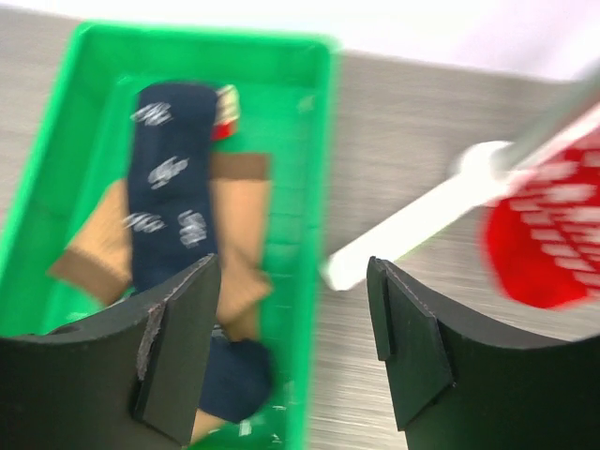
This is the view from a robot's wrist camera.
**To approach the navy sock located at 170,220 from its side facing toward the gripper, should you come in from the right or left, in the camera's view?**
right

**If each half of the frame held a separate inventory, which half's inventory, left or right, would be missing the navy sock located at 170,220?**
right

